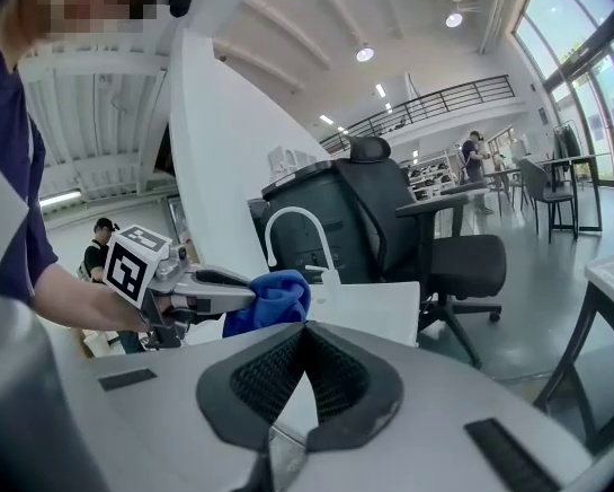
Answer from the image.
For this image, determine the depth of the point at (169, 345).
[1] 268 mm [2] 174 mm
[2] 174 mm
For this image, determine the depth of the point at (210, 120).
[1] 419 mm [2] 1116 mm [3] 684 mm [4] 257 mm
[3] 684 mm
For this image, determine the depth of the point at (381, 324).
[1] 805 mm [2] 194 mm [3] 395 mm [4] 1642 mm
[3] 395 mm
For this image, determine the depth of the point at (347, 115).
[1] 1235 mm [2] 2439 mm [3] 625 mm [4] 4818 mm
[4] 4818 mm
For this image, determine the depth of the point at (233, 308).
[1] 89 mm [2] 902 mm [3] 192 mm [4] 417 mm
[3] 192 mm
